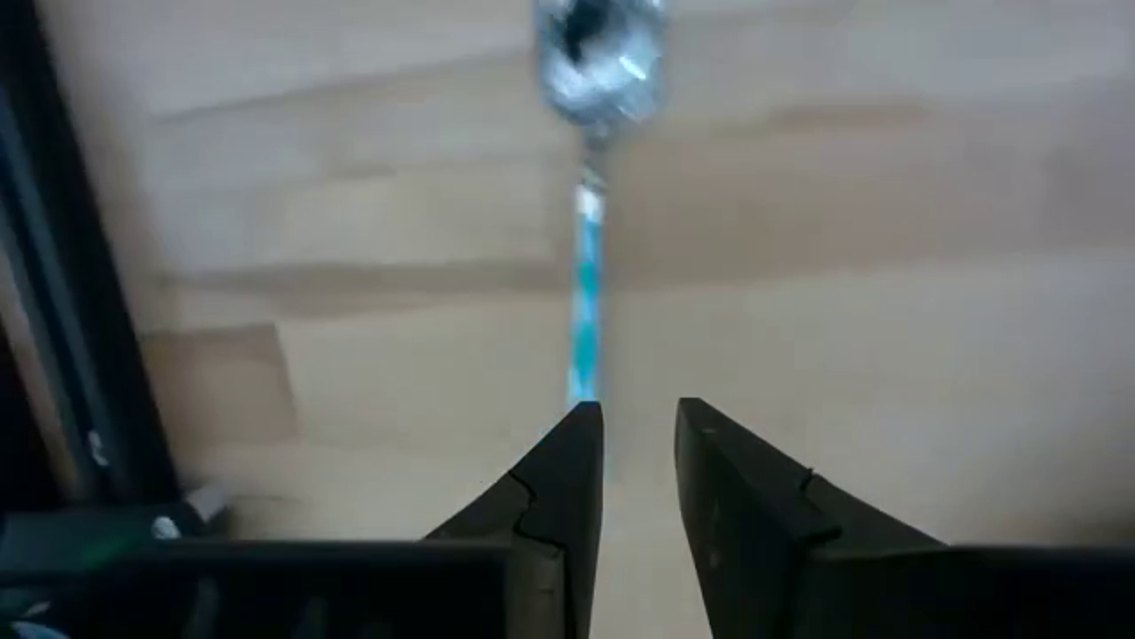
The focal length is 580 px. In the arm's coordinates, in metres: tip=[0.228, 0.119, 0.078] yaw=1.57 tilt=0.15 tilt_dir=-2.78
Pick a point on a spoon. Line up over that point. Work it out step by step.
Spoon: pixel (582, 267)
Going straight down, the gripper lands at: (616, 323)
Gap right in the image: about -0.012 m
Gap up in the image: about 0.019 m
Image right, in the arm's axes = (cos(yaw), sin(yaw)) = (cos(1.57), sin(1.57)) = (0.001, 1.000)
Image up, in the arm's axes = (-sin(yaw), cos(yaw)) = (-1.000, 0.001)
Move = gap right * image right + gap up * image up = -0.012 * (0.001, 1.000) + 0.019 * (-1.000, 0.001) = (-0.019, -0.012) m
New position = tip + move = (0.228, 0.119) + (-0.019, -0.012) = (0.209, 0.107) m
Distance to move = sqrt((-0.019)^2 + (-0.012)^2) = 0.022 m
Lined up already (within 0.02 m)? 0.022 >= 0.02, so no
